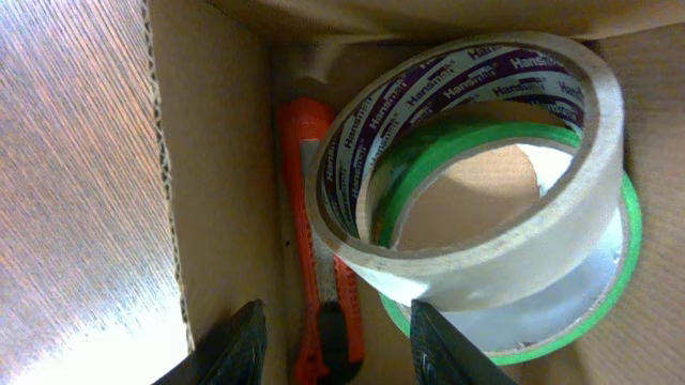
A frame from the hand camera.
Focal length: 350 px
Depth-wise, which is further back, the spot at 383,120 or the spot at 131,190?
the spot at 131,190
Could you tell me how far apart the spot at 131,190 and the spot at 103,172 really are?
0.014 metres
Please report the distance between the lens and the spot at 293,298.
0.160 metres
please estimate depth for the spot at 46,15
0.140 metres
Depth of the spot at 31,154 from the viewer?
0.156 metres
What's the depth to the spot at 103,172?
0.158 metres
0.09 metres — is the spot at 67,117 closer than that to the camera?
no
